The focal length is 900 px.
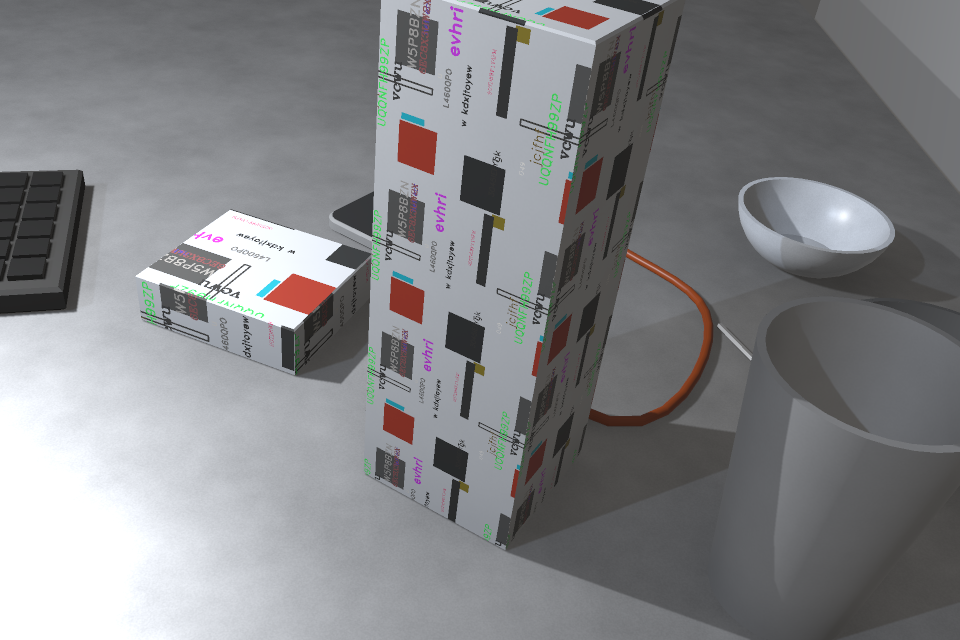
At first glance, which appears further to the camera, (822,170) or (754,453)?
(822,170)

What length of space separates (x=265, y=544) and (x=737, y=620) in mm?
183

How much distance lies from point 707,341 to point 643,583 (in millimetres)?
167

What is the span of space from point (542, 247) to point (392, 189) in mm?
57

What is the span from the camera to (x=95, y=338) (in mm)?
438

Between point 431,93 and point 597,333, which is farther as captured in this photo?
point 597,333

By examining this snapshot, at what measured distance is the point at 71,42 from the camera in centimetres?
74.0

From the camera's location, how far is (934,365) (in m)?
0.315

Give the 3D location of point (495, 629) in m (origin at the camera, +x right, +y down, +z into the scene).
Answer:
(0.006, 0.113, 0.328)

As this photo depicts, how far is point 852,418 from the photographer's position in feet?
1.121

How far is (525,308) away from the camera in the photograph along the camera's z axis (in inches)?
11.55

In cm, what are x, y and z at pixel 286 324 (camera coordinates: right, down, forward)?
(-9.0, 0.2, 41.7)

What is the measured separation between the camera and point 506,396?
0.317 metres

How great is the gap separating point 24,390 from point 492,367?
0.747ft

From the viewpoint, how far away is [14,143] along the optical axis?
1.934ft

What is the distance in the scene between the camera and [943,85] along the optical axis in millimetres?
1380

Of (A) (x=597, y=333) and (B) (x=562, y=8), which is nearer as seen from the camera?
(B) (x=562, y=8)

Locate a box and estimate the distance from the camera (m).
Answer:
[256,289], 0.437 m
